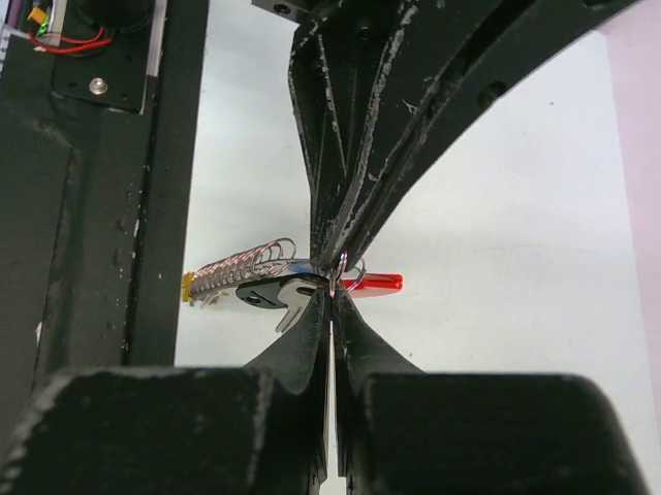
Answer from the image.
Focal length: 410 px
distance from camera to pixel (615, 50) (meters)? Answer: Roughly 0.745 m.
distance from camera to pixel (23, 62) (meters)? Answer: Roughly 0.344 m.
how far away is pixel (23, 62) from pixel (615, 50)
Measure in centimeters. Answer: Roughly 91.1 cm.
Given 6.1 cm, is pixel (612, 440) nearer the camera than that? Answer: Yes.
